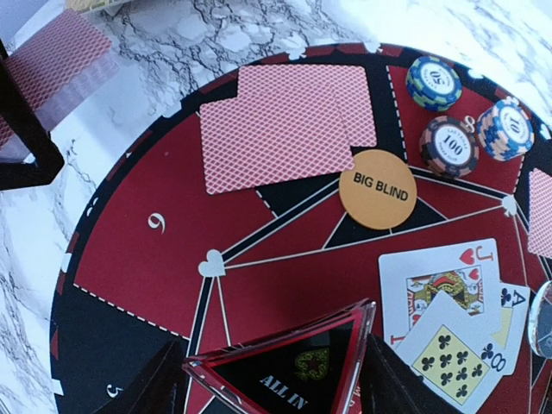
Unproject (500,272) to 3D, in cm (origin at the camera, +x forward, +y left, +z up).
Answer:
(15.3, -15.4, -4.5)

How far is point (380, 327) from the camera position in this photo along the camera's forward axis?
0.15 metres

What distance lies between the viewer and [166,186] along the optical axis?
0.578 feet

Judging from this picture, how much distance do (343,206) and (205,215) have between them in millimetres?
80

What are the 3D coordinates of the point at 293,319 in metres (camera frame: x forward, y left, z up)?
(0.155, -0.014, -0.063)

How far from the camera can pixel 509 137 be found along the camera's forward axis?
14.9 cm

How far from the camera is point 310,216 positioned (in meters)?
0.17

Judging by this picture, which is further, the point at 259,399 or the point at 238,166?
the point at 238,166

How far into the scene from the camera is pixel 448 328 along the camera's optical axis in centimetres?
14.8

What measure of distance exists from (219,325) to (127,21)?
26.5 centimetres

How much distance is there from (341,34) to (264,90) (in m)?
0.08

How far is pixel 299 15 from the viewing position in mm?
207

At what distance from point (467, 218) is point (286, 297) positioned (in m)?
0.13

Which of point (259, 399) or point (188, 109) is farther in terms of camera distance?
point (188, 109)

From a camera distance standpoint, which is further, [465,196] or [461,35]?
[461,35]

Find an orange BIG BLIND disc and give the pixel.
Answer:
[377, 188]

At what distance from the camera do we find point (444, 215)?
6.46 inches

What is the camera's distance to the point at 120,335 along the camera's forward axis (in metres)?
0.16
